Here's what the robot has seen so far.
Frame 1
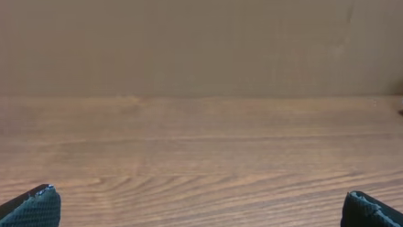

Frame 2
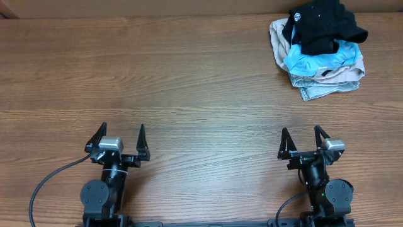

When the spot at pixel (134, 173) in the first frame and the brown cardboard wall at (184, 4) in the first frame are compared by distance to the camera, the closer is the spot at pixel (134, 173) in the first frame.
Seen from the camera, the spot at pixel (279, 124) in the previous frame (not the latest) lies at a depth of 55.0 centimeters.
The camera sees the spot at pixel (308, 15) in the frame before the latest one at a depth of 55.8 centimeters.
